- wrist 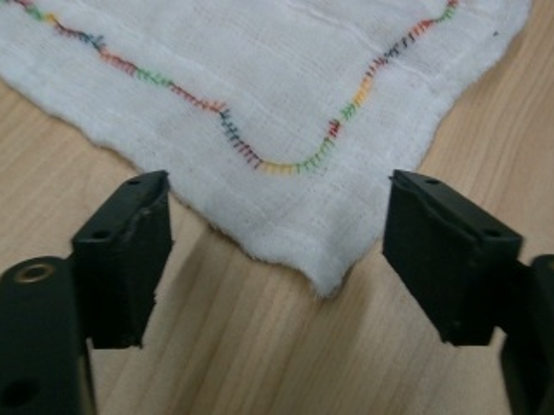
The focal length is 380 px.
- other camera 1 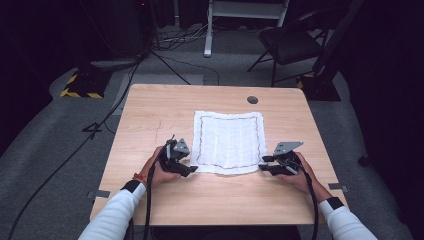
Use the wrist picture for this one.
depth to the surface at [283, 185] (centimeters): 12.5
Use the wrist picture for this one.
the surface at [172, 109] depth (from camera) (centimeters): 13.2
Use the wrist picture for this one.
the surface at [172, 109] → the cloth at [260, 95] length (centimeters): 3.2
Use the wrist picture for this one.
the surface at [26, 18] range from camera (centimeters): 14.2
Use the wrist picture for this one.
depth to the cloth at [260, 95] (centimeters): 13.8
